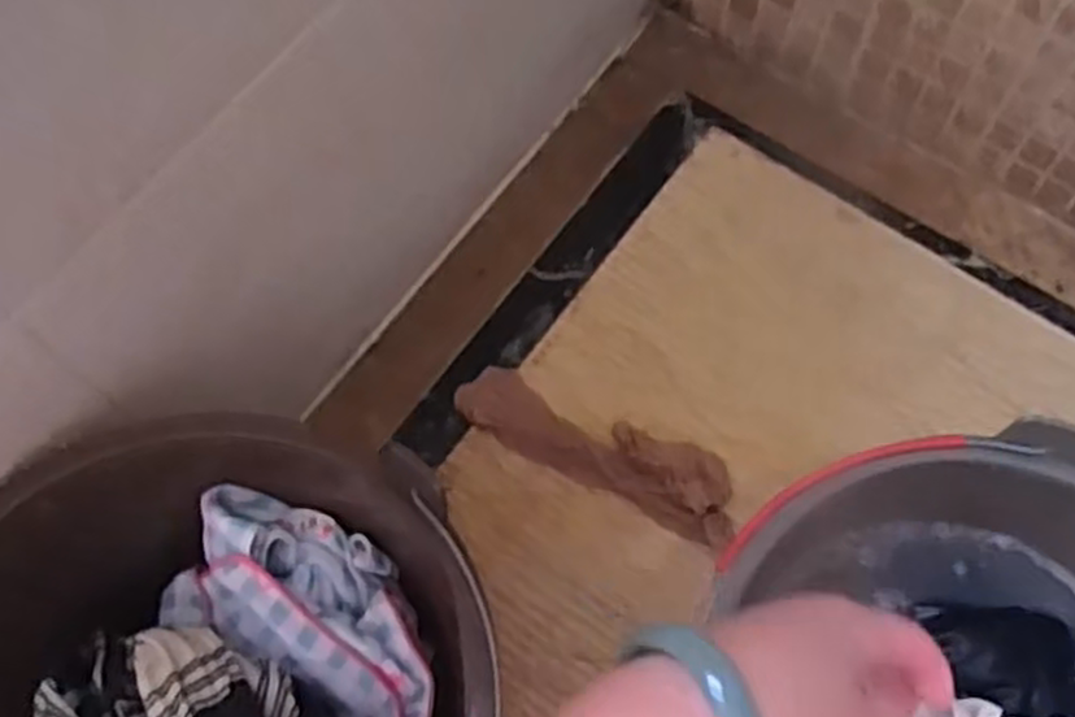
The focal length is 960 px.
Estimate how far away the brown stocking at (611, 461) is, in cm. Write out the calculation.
Edges: (457, 389), (734, 529)
Real size ~ 19.7 cm
Size in the image = sqrt((734 - 457)**2 + (529 - 389)**2) = 310 px
Depth = focal length * real size / size in the image = 960 * 19.7 / 310 = 61.0 cm
